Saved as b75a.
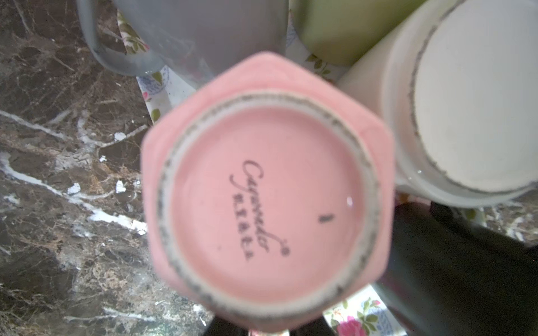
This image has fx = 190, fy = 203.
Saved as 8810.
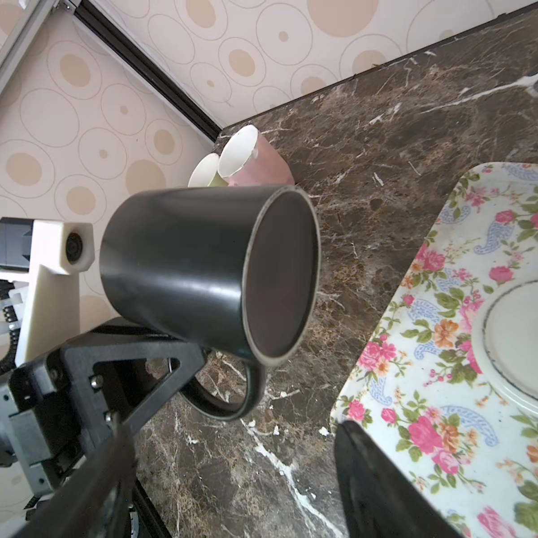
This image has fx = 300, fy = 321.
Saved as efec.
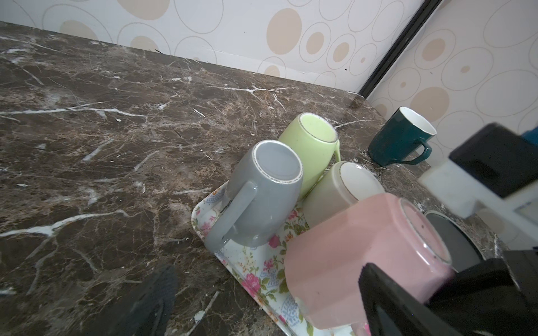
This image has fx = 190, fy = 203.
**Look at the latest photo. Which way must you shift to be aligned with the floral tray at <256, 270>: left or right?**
left

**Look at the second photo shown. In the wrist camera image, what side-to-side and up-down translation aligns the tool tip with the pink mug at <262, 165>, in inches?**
1.7 inches to the right; 0.6 inches up

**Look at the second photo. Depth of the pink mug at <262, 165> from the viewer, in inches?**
around 17.1 inches

